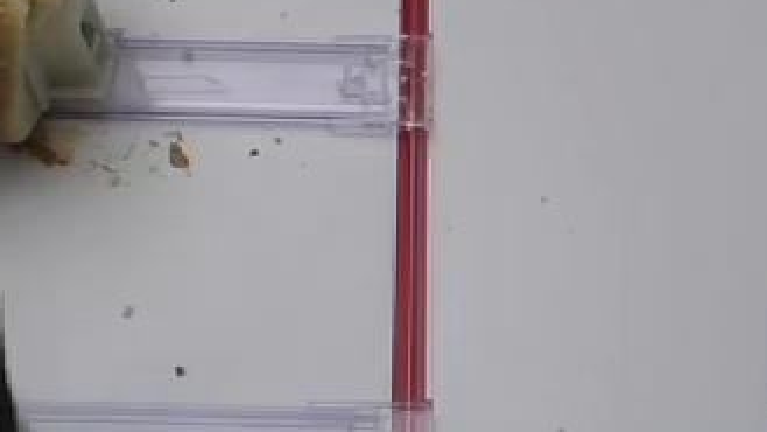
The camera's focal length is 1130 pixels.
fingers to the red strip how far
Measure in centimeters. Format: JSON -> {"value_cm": 24.1}
